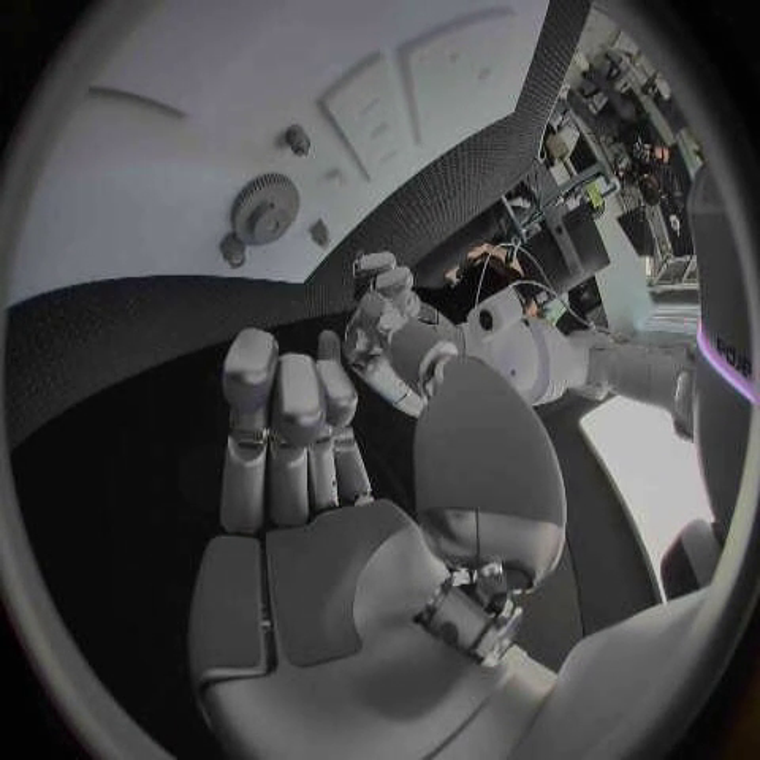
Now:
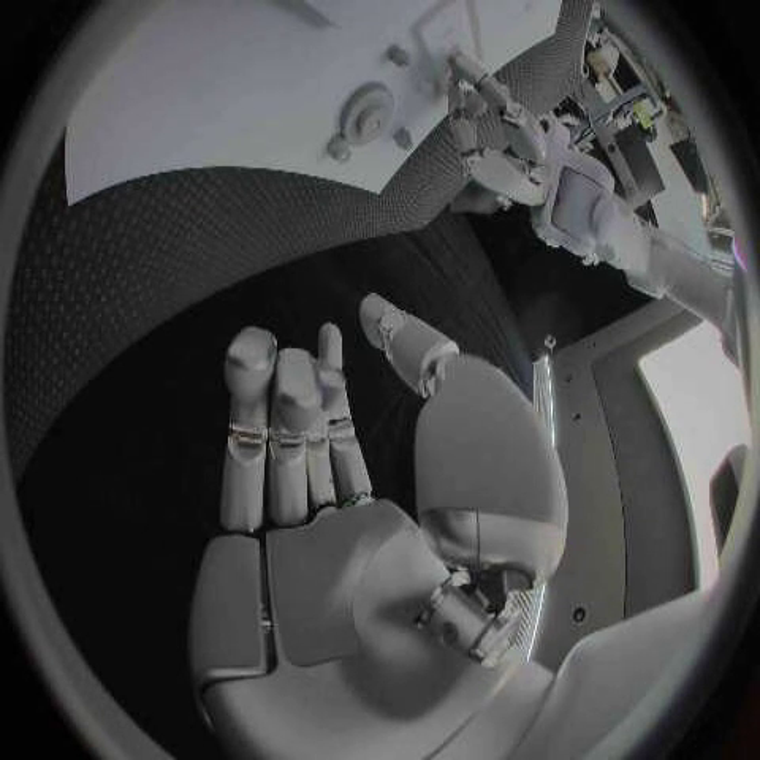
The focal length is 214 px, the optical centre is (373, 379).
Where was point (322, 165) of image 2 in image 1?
[219, 265]
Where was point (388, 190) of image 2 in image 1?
[314, 279]
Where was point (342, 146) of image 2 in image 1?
[237, 248]
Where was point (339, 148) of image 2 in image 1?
[233, 250]
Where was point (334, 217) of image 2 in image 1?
[249, 308]
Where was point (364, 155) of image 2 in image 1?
[274, 250]
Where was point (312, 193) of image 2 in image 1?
[215, 291]
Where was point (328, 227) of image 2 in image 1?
[243, 317]
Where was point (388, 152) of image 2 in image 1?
[306, 245]
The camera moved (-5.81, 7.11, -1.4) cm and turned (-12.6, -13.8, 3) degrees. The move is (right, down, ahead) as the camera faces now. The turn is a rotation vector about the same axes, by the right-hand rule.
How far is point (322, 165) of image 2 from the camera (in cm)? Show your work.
In image 1: (219, 265)
Lens distortion: too large to triangulate
Depth: about 19.0 cm
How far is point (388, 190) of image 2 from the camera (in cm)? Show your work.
In image 1: (314, 279)
Lens distortion: too large to triangulate
Depth: about 33.7 cm
